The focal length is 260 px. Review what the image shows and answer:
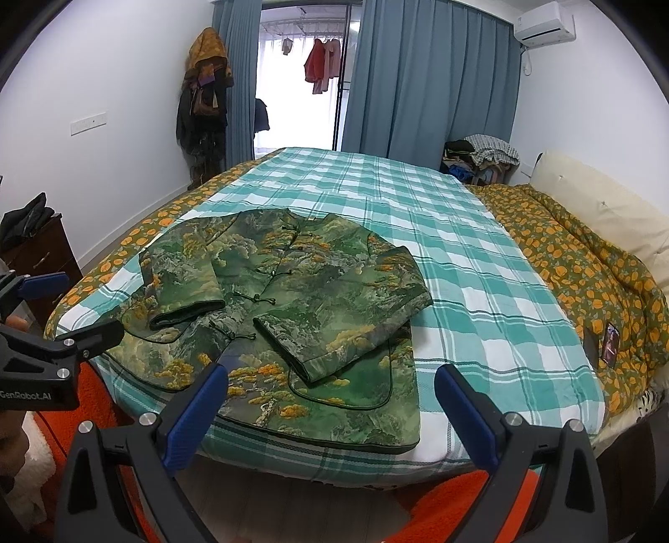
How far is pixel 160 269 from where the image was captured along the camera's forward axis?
0.413m

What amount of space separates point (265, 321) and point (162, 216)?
2.120 ft

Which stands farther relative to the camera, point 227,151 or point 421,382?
point 227,151

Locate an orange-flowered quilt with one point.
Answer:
(586, 267)

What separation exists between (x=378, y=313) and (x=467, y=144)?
2.459 m

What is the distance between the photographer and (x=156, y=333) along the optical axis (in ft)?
1.129

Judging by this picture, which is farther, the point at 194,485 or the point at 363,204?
the point at 363,204

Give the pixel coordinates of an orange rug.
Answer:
(460,510)

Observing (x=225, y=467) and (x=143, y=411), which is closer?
(x=143, y=411)

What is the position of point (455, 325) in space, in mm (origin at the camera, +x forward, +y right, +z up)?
(471, 252, -79)

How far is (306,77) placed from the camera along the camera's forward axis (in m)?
2.724

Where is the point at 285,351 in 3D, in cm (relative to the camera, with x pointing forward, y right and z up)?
(32.8, -5.9, -8.6)

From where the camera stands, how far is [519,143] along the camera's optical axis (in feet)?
5.545

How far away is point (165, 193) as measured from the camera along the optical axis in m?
2.002

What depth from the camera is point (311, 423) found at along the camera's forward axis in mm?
268

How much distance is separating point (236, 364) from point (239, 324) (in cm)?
8.3

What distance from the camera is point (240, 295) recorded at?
0.443 meters

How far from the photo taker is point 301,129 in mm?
2948

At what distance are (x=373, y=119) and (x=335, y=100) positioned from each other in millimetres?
654
